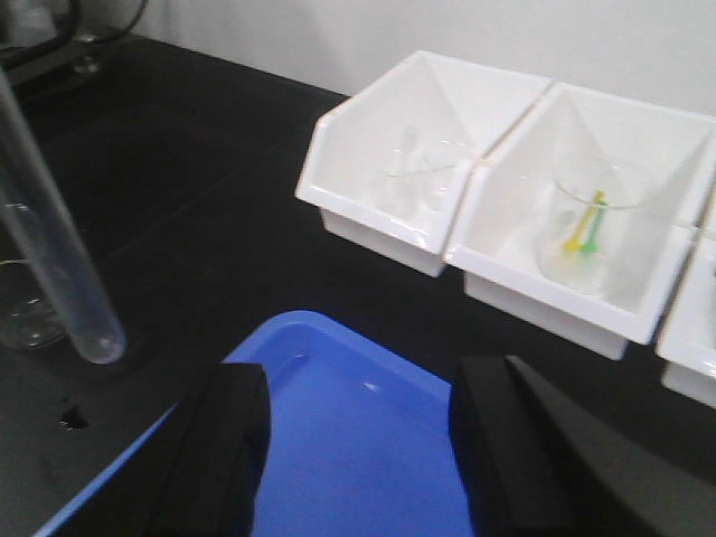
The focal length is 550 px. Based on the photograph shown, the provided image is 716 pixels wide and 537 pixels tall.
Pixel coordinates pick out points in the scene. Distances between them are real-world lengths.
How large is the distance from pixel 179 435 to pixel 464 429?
0.050m

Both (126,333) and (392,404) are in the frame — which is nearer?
(392,404)

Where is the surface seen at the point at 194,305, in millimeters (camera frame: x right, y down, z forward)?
(-149, 49, 503)

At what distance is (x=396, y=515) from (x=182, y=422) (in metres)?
0.297

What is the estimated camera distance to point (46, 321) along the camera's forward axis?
1.581 ft

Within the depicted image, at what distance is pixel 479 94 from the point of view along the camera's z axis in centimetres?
60.5

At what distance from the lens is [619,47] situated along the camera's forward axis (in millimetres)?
559

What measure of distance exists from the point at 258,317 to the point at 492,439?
0.414m

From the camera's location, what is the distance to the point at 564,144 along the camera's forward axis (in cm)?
56.4

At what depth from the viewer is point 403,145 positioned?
60.6cm

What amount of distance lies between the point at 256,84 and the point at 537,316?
0.593 metres

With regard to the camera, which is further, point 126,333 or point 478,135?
point 478,135

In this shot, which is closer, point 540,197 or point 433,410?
point 433,410

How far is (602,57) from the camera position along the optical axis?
573 millimetres

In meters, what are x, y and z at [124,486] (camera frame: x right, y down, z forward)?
(-0.032, 0.032, 0.076)

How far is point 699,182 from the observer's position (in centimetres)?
41.8

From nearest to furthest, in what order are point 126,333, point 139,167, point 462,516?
point 462,516
point 126,333
point 139,167

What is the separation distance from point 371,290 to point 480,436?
41.4cm

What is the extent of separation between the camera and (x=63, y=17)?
0.838 meters

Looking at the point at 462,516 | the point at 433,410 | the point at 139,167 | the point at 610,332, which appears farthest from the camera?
the point at 139,167

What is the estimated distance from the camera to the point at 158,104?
0.819 m

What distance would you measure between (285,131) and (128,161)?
7.96 inches

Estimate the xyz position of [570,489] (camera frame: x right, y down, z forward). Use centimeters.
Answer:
(3.0, 3.3, 7.9)
